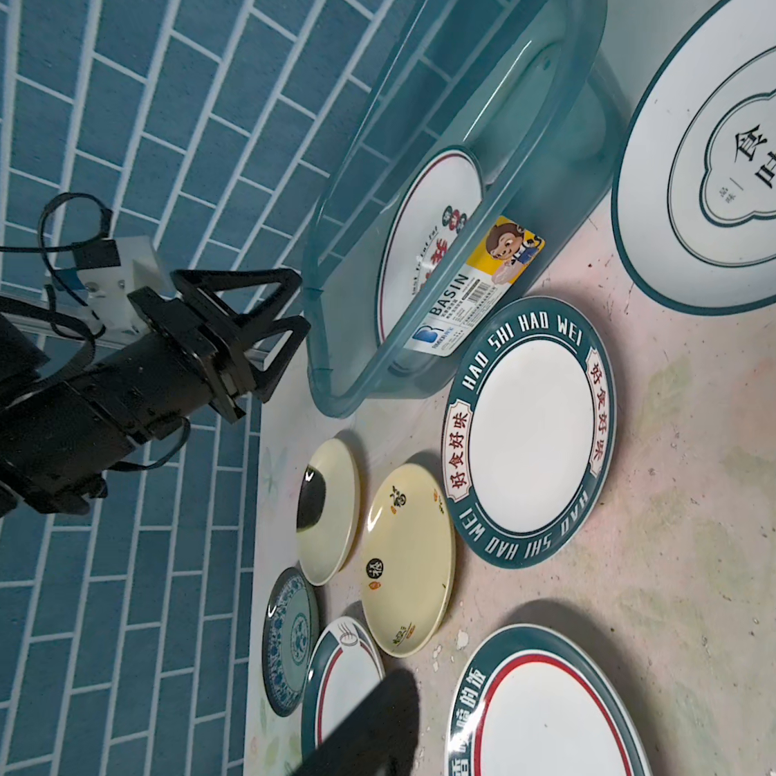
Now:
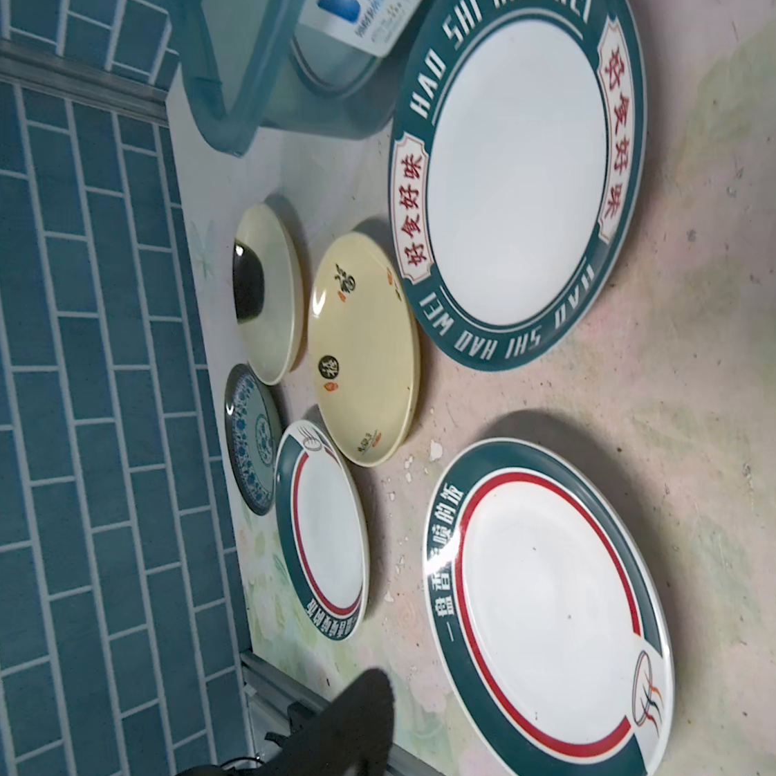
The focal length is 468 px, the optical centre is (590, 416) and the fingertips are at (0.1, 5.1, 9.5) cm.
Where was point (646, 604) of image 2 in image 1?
[638, 768]
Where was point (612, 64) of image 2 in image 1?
[595, 370]
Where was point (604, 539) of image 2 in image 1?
[603, 710]
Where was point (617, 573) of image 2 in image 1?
[615, 741]
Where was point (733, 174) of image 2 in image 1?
[673, 435]
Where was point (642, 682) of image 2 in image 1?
out of view
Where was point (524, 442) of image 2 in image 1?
[538, 626]
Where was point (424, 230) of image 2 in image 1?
[466, 463]
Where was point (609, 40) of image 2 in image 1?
[593, 358]
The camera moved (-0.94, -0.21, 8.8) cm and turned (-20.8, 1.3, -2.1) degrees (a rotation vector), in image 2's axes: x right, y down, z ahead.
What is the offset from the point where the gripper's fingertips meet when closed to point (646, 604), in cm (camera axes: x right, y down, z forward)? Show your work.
Match in image 1: (638, 768)
Lens distortion: small, but non-square pixels can throw off triangulation
Depth by eye ~ 20.2 cm
Right of the camera ~ 2.4 cm
Down from the camera ~ 7.6 cm
From the fingertips = (right, down, depth) - fingertips = (2.4, 7.6, 20.2) - (0.1, 5.1, 9.5) = (2.3, 2.5, 10.7) cm
If I closed now, would that point be between the fingertips? no
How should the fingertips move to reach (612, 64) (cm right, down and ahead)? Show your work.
Match in image 1: (595, 370)
Lens distortion: small, but non-square pixels can throw off triangulation
Depth by eye ~ 19.3 cm
Right of the camera ~ 0.9 cm
Down from the camera ~ -13.6 cm
From the fingertips = (right, down, depth) - fingertips = (0.9, -13.6, 19.3) - (0.1, 5.1, 9.5) = (0.8, -18.7, 9.8) cm
If I closed now, would that point be between the fingertips? no
